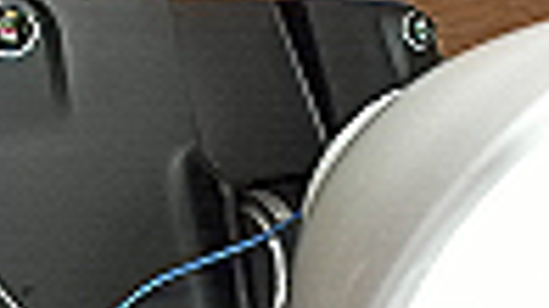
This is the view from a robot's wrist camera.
The depth gap between point <226, 204> and the farther point <316, 75> is 18.3 centimeters.
In the depth comparison of point <176, 193> and point <344, 42>, the closer one is point <176, 193>.
Point <282, 255> is at a depth of 43.6 centimeters.
Point <125, 81> lies at roughly 49.2 centimeters from the camera.
The 3D distance between point <176, 193> and point <282, 255> comes to 11.9 centimeters.
